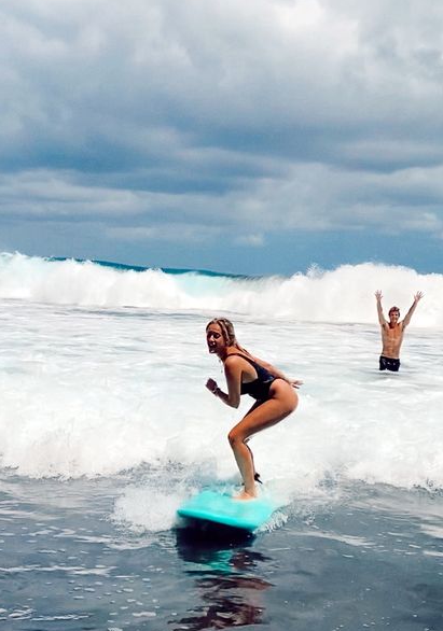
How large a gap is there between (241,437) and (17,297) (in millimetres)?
37498

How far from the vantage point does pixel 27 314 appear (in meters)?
25.4

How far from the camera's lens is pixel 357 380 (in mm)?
13499

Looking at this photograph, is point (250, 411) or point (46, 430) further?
point (46, 430)

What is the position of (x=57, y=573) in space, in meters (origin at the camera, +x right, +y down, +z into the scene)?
(-1.13, 1.78, 5.47)

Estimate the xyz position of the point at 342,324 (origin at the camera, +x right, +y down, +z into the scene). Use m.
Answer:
(4.62, 0.35, 30.35)

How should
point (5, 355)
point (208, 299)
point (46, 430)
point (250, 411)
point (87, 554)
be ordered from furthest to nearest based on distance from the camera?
point (208, 299) → point (5, 355) → point (46, 430) → point (250, 411) → point (87, 554)

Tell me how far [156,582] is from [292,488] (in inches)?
108

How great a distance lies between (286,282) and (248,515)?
3436 centimetres

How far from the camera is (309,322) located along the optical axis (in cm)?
3110

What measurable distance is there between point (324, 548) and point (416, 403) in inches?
232

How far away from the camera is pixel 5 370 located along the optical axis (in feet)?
42.4

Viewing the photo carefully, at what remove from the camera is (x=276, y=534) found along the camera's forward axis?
6.56 m

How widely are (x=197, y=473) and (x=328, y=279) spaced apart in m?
31.0

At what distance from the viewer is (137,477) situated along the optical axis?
847 centimetres

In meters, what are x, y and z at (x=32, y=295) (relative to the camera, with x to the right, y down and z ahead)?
(-10.28, -1.08, 43.53)

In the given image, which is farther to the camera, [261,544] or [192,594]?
[261,544]

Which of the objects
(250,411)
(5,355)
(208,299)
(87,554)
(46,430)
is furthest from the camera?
(208,299)

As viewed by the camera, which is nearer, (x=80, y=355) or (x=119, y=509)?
(x=119, y=509)

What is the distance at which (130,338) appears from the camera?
1892 cm

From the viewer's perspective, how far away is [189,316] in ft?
102

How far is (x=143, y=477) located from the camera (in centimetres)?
848

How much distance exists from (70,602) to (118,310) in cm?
2800
